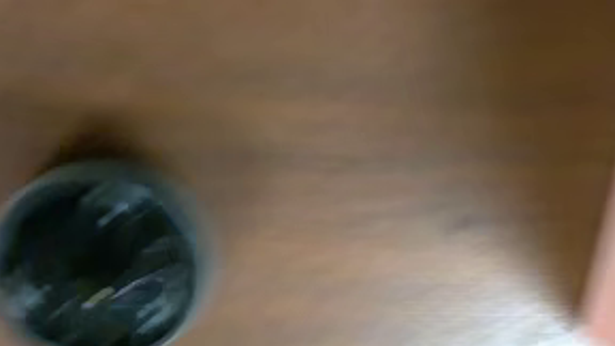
Tell me how far into the scene the spot at <351, 176> sits, measured from the camera.
8.2 inches
How far is the spot at <253, 293> from where the picture was taken?
8.3 inches
how far is the spot at <464, 221> from the spot at <402, 285> in real life
1.1 inches
At what distance from the camera does the spot at <402, 285> appear?
8.6 inches
Measure the spot at <351, 176> to the spot at <381, 112>, straight line.
0.8 inches
Can you tell how far the spot at <381, 112> is from the camera?
8.2 inches
Can you measure the spot at <248, 9> to the spot at <282, 28>?
0.4 inches
